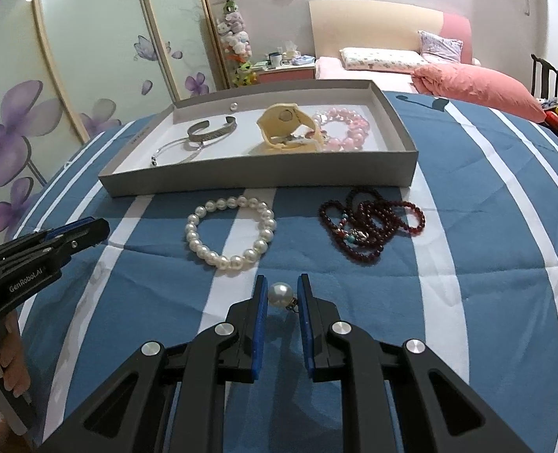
Can you tell how far the spot at pixel (166, 132) is from the camera? No need to be exact. Answer in a sentence.
In camera coordinates, the spot at pixel (166, 132) has a depth of 34cm.

How far into the scene is the spot at pixel (460, 354), counting from the camera? No need to be exact. Answer in a sentence.
The distance between the camera and the spot at pixel (460, 354) comes out to 9cm.

Need to know if the spot at pixel (362, 86) is further from the camera than the spot at pixel (159, 64).
No.

For the spot at pixel (417, 58) and the spot at pixel (155, 231), whose distance to the camera is larger? Answer in a sentence.
Of the spot at pixel (417, 58) and the spot at pixel (155, 231), the camera is farther from the spot at pixel (417, 58).

From the camera, how far is the spot at pixel (246, 389)? No need to be exact. Answer in a sentence.
The distance from the camera to the spot at pixel (246, 389) is 10cm.

